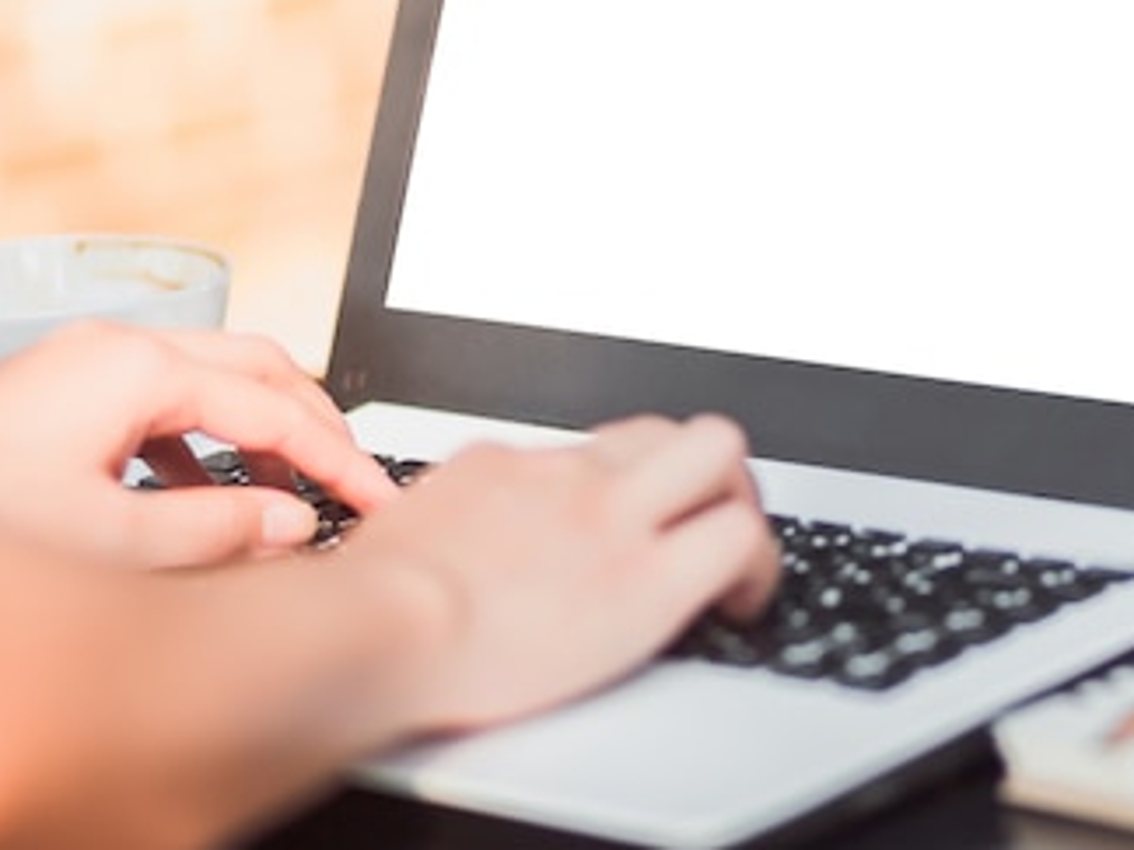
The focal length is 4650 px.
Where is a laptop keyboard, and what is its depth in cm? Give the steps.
Position in the image: (831, 592)
Edge pixels: (208, 466), (1132, 578)
Size in the image = √((1132 - 208)² + (578 - 466)²) = 931 px
True size ≈ 22.7 cm
Distance from the camera = focal length × true size / size in the image = 4650 × 22.7 / 931 = 113.4 cm
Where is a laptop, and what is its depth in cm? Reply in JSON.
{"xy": [908, 148], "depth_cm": 132.4}
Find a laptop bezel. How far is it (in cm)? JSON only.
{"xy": [887, 400], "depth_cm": 129.8}
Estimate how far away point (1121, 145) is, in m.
1.28
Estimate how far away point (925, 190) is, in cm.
131.6
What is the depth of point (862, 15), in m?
1.34
